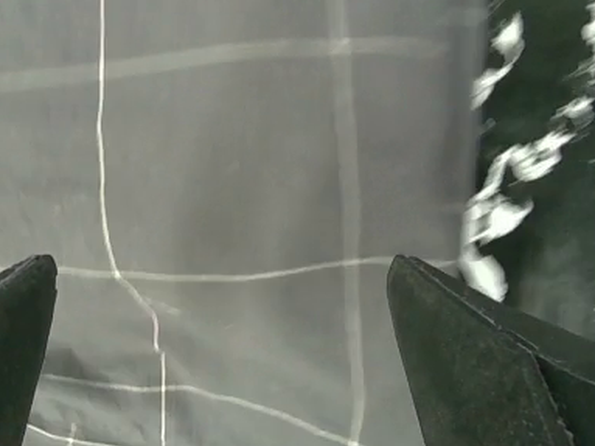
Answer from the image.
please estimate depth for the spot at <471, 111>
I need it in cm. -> ~29.3 centimetres
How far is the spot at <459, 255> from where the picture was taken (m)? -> ~0.290 metres
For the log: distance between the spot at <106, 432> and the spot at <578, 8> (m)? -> ~0.319 metres
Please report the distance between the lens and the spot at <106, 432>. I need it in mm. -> ~332 millimetres
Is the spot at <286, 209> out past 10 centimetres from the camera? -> yes
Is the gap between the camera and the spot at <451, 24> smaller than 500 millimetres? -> yes
